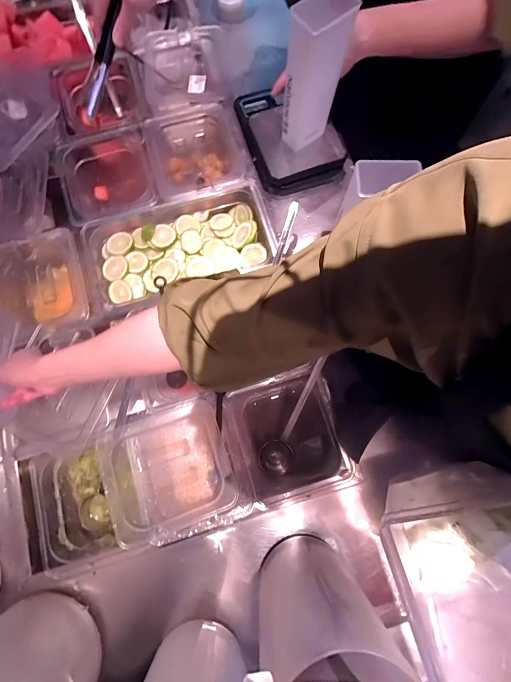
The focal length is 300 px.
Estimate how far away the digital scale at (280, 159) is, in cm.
53.8
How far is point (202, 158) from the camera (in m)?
0.539
